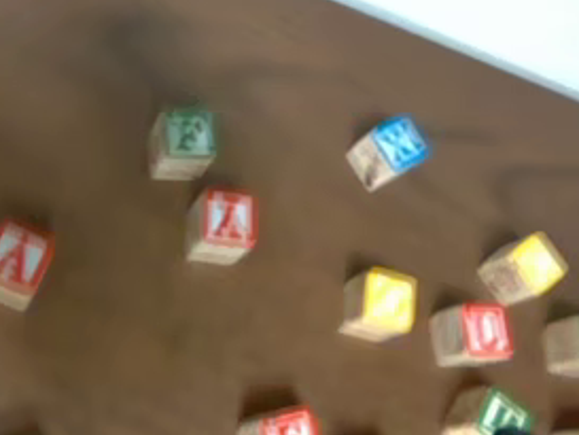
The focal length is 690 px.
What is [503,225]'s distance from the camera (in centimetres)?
50.7

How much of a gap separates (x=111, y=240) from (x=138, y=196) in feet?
0.110

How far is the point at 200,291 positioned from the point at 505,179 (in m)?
0.247

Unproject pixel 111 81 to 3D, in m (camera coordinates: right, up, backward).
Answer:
(-0.111, 0.085, -0.417)

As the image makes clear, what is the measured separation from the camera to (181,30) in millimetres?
453

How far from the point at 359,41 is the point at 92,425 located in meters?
0.325

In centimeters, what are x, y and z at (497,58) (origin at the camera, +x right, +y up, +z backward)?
(15.3, 12.1, -56.5)

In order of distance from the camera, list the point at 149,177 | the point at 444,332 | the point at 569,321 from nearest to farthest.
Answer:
the point at 149,177 < the point at 444,332 < the point at 569,321

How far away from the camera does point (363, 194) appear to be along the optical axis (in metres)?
0.467

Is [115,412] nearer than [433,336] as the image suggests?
Yes

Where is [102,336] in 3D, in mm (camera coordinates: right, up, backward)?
(-100, -64, -360)

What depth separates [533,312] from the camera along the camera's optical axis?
0.491m

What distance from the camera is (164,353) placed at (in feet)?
1.220

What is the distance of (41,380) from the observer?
0.338 meters

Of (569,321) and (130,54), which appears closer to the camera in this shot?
(130,54)

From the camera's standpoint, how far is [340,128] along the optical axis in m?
0.478

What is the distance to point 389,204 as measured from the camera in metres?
0.472

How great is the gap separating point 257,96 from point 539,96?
234 millimetres

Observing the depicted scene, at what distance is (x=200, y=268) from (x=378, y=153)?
13.7cm

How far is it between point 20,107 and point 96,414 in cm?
18.2

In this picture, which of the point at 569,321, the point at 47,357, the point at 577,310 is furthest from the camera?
the point at 577,310

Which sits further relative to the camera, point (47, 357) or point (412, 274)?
point (412, 274)

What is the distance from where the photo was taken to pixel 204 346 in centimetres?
38.4
